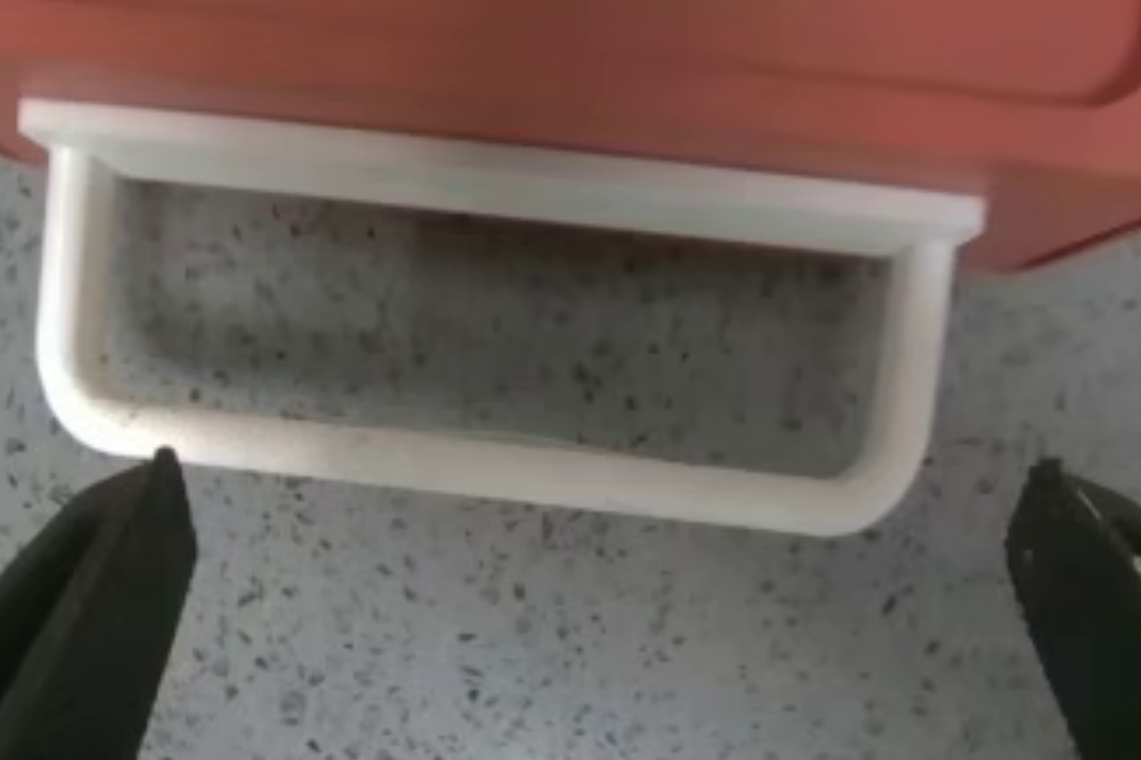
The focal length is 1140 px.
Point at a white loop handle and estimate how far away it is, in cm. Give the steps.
Pixel: (516, 183)
Opposite edges: (44, 270), (934, 371)
Size in the image = √((934 − 44)² + (371 − 270)²) = 896 px
Real size ≈ 14.7 cm
Depth = focal length × real size / size in the image = 1140 × 14.7 / 896 = 18.7 cm
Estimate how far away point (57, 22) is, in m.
0.15
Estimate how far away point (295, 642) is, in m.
0.24
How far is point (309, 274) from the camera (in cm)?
23.1
